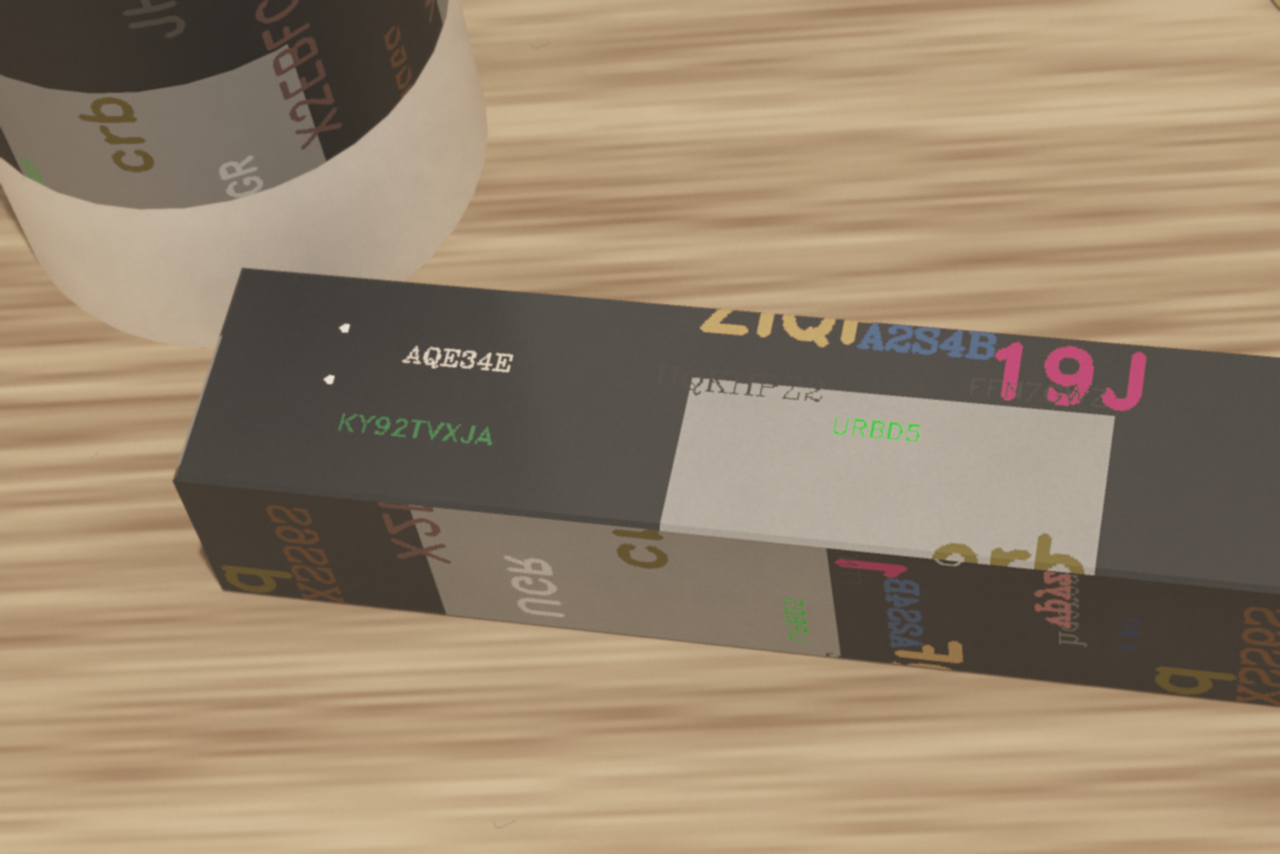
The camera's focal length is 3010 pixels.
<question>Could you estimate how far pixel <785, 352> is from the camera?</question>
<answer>Pixel <785, 352> sits about 18.6 inches away.</answer>
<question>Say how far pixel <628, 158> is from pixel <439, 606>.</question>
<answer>~3.9 inches</answer>
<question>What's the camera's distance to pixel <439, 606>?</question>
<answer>The depth is 19.4 inches.</answer>
